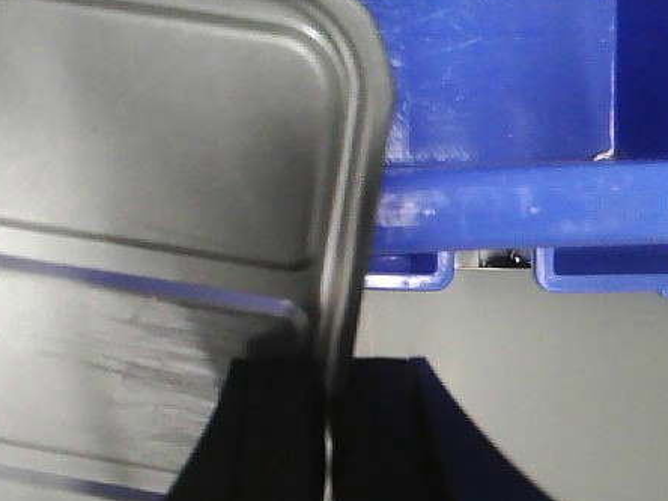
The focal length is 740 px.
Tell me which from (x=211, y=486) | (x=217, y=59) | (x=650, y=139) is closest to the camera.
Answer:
(x=211, y=486)

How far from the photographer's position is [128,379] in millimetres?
130

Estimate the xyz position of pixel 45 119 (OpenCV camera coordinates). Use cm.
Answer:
(-4.7, -2.2, 12.1)

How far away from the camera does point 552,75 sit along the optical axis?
0.326 meters

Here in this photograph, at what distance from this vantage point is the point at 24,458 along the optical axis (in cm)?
13.5

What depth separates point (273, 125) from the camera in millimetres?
118

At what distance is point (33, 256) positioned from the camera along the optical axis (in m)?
0.126

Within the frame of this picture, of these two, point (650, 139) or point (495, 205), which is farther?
point (650, 139)

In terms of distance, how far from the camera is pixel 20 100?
0.120 m

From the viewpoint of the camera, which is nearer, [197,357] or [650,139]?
[197,357]

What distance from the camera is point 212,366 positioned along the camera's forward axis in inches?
5.03

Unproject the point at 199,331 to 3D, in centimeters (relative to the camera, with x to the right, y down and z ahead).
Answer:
(-2.3, 1.4, 12.6)

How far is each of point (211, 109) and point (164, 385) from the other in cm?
4.9

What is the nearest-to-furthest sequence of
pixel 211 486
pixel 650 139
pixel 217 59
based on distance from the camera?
pixel 211 486 < pixel 217 59 < pixel 650 139

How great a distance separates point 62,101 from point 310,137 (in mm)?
41

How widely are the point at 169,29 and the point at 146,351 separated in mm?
54

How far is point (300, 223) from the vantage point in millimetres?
121

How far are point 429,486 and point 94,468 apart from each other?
0.247ft

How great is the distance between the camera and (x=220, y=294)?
0.124 m

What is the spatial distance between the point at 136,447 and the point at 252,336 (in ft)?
0.102

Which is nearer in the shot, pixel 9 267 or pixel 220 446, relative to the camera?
pixel 220 446

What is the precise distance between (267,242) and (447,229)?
1.34 inches

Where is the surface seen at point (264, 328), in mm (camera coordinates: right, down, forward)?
(-12, 13, 123)
